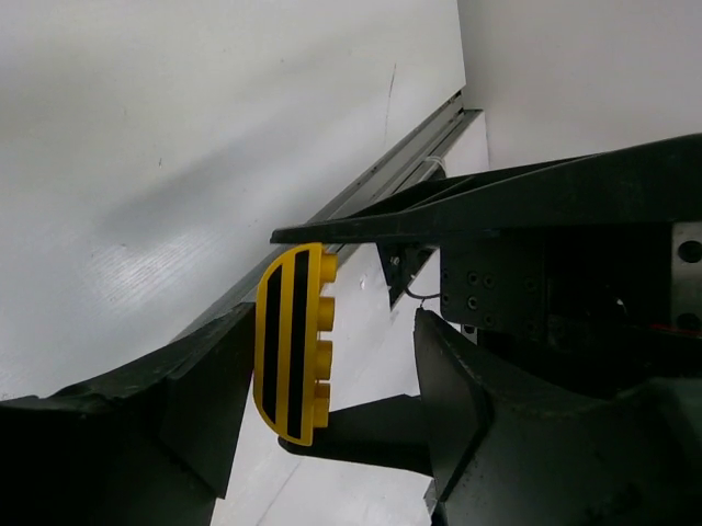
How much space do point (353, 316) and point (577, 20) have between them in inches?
20.67

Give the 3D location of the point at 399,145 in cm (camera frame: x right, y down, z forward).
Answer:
(6.2, -15.5, 54.8)

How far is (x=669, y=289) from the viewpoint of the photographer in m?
0.126

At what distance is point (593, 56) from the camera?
0.613 m

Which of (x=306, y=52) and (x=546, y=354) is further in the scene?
(x=306, y=52)

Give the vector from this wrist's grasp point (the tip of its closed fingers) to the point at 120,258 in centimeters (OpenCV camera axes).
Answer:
(-13.8, -2.2, 11.7)

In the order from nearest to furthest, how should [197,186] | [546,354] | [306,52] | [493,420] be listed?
[493,420] < [546,354] < [197,186] < [306,52]

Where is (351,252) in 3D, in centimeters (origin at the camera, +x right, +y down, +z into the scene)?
(0.0, -1.6, 46.9)

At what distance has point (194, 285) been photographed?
1.030 feet

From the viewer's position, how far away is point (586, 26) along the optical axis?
1.964 feet

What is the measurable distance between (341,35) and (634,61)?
0.443 metres

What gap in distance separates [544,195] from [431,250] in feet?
1.715

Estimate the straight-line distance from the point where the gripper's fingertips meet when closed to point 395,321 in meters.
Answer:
0.439

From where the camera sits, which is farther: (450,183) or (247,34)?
(247,34)

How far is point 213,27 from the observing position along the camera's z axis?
0.301 metres

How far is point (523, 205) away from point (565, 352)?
2.21 inches

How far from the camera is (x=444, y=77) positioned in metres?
0.622

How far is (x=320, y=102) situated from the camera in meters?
0.405

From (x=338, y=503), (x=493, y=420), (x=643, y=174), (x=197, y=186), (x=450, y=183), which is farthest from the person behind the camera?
(x=338, y=503)

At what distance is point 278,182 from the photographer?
1.218 feet

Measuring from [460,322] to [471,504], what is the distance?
0.106 m

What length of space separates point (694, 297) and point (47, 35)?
0.994 feet

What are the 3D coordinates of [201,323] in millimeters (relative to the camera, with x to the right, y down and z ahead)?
(-113, 43, 323)

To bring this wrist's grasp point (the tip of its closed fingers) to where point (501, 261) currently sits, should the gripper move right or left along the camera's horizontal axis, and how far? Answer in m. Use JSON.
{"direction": "right", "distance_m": 0.062}

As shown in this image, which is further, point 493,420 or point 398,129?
point 398,129

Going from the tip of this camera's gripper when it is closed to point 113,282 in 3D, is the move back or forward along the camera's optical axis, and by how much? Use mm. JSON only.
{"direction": "forward", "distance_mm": 115}

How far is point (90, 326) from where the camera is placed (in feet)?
0.841
